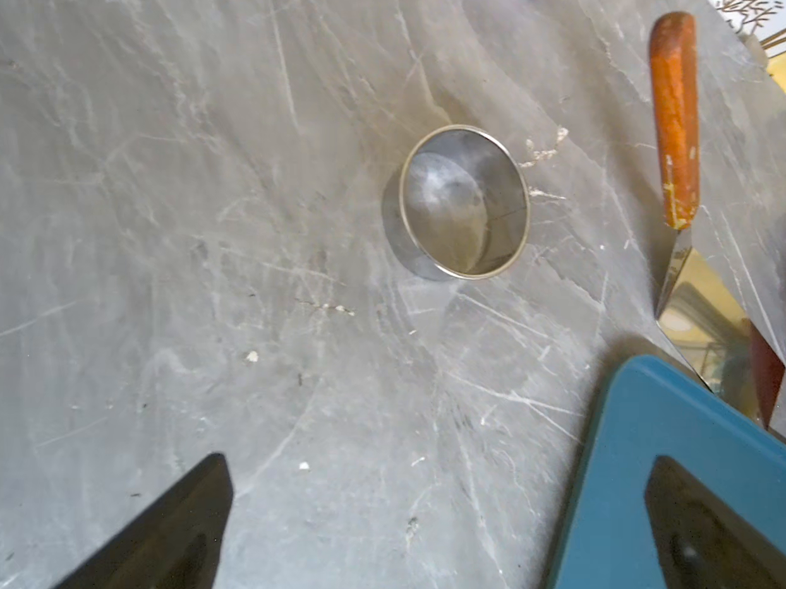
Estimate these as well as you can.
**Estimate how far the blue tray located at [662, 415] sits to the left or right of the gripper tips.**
right 15.0 cm

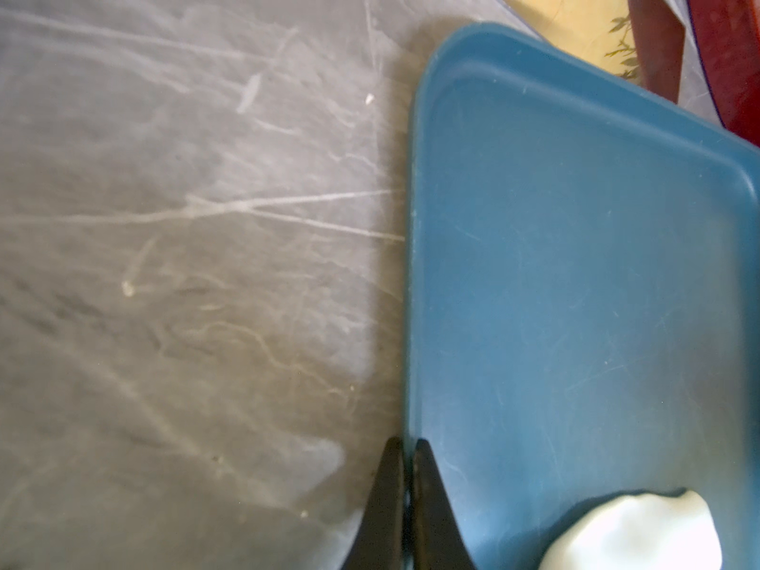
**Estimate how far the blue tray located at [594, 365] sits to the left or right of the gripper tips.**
right 8.0 cm

